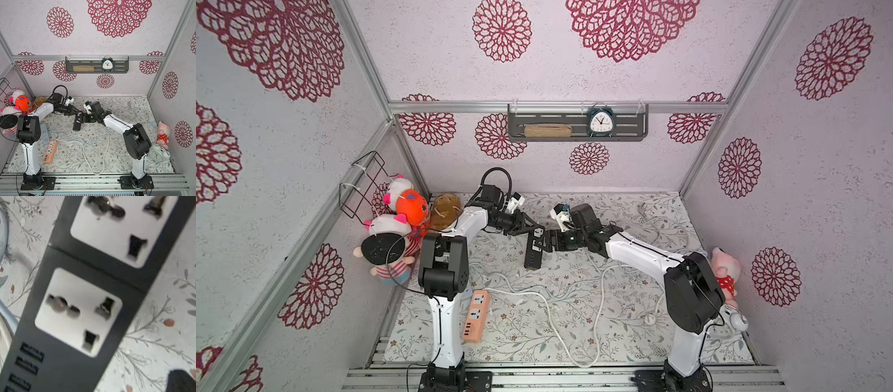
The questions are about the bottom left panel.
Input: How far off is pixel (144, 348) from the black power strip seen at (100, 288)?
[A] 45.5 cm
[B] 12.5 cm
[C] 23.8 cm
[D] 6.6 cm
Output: [B] 12.5 cm
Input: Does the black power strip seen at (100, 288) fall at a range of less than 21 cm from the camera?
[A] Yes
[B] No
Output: [A] Yes
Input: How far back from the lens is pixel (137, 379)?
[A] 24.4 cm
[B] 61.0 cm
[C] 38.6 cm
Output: [A] 24.4 cm
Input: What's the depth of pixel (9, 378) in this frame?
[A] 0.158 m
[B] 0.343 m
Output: [A] 0.158 m
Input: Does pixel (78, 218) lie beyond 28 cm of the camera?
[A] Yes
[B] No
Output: [B] No
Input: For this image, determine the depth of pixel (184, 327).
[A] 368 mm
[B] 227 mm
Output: [B] 227 mm
